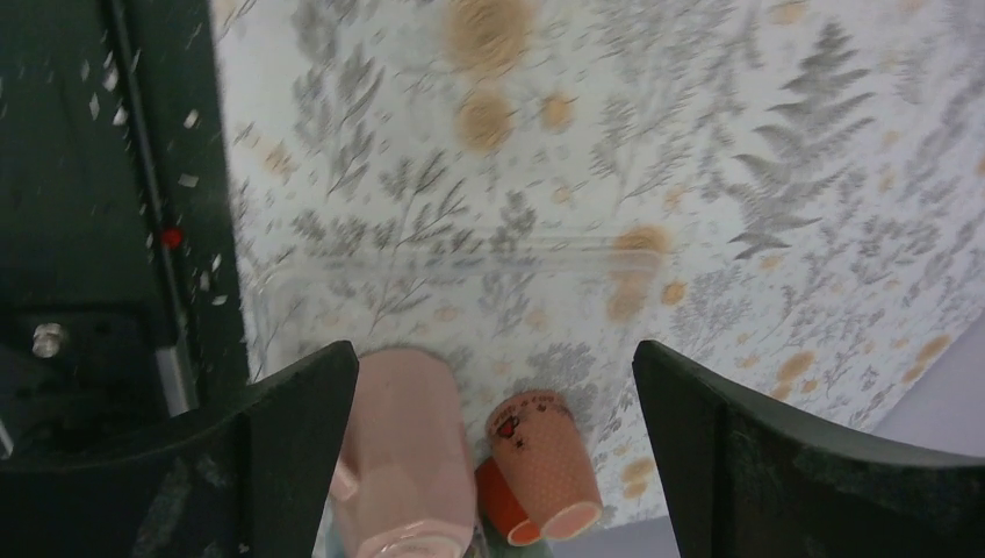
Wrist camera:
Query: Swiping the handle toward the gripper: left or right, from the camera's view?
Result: Right.
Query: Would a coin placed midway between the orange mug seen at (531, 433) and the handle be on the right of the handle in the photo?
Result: Yes.
